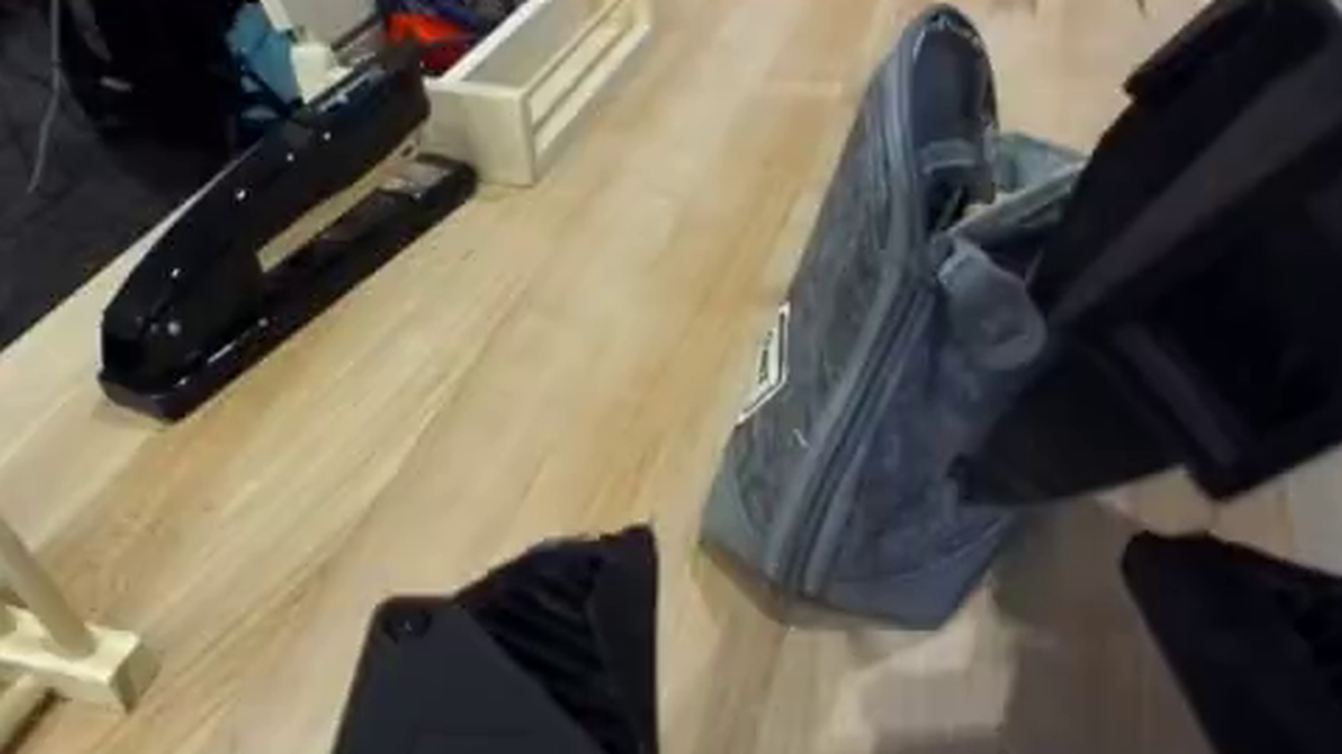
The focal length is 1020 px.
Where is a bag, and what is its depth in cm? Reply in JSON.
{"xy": [906, 340], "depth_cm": 24.7}
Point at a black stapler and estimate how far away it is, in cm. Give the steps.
Location: (334, 192)
Edge pixels: (101, 372), (422, 123)
Apparent size = √((422 − 101)² + (372 − 123)²) = 406 px
Actual size ≈ 16.5 cm
Distance = focal length × actual size ÷ apparent size = 1020 × 16.5 ÷ 406 = 41.5 cm
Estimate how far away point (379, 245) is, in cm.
42.2
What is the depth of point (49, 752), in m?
0.27
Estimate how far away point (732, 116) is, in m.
0.51
